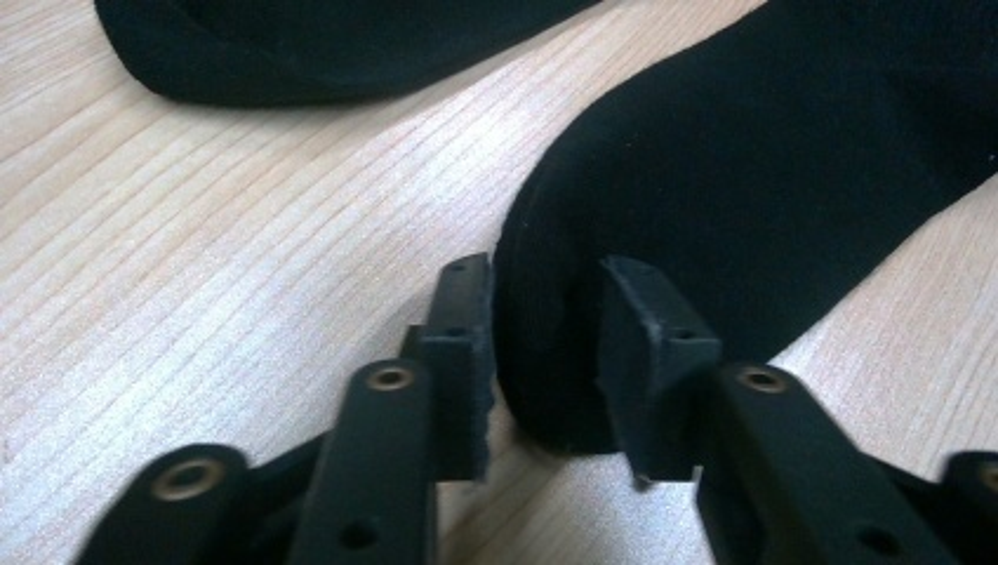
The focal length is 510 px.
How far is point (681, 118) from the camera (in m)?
0.137
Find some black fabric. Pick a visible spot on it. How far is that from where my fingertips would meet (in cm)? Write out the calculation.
Where the fingertips would meet: at (542, 316), depth ≈ 11.4 cm
Black fabric: at (754, 170), depth ≈ 13.4 cm
Ahead = object depth - fingertip depth = 13.4 - 11.4 = 2.0 cm
Right of the fingertips ≈ 5.8 cm
Down from the fingertips ≈ -3.7 cm
Total distance = sqrt(ahead^2 + right^2 + down^2) = sqrt(2.0^2 + 5.8^2 + (-3.7)^2) = 7.2 cm
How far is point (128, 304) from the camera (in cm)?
10.7
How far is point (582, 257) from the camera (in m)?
0.103
